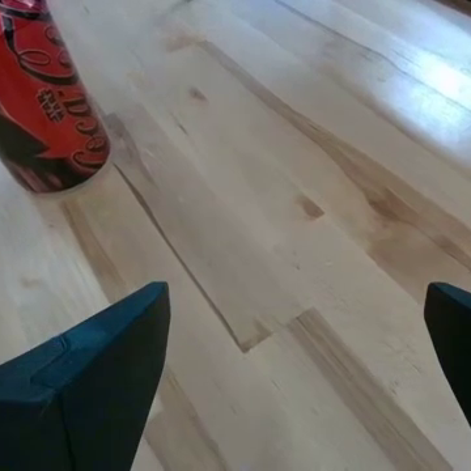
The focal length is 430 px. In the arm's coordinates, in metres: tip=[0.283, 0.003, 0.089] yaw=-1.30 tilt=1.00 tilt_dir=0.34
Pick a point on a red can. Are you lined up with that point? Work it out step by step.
Red can: at (16, 90)
Where the gripper would land if it went straight down: (316, 411)
Error right in the image ≈ -0.143 m
Error up in the image ≈ 0.136 m
Image right, in the arm's axes = (cos(yaw), sin(yaw)) = (cos(-1.30), sin(-1.30)) = (0.267, -0.964)
Image up, in the arm's axes = (-sin(yaw), cos(yaw)) = (0.964, 0.267)
Move = error right * image right + error up * image up = -0.143 * (0.267, -0.964) + 0.136 * (0.964, 0.267) = (0.093, 0.174) m
Goal = tip + move = (0.283, 0.003) + (0.093, 0.174) = (0.376, 0.177) m
Distance to move = sqrt(0.093^2 + 0.174^2) = 0.197 m
Lined up (within 0.02 m)? 0.197 >= 0.02, so no
